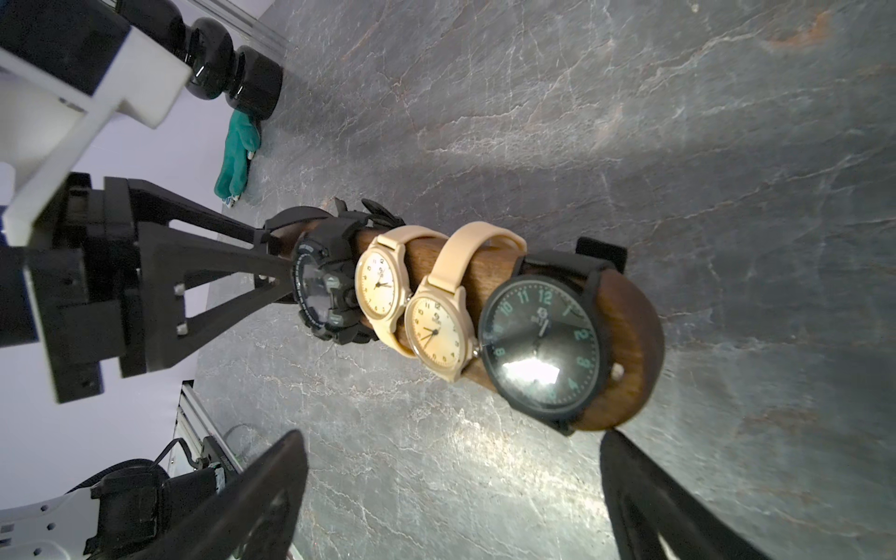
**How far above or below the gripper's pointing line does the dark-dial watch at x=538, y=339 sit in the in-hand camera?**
29 millimeters up

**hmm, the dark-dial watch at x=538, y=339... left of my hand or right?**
right

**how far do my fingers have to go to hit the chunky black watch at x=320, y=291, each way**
68 millimeters left, 8 millimeters up and 77 millimeters forward

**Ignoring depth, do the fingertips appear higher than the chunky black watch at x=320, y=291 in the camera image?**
no

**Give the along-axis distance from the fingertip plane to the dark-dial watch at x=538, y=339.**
approx. 13 millimeters

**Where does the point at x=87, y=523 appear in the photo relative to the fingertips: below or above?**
below

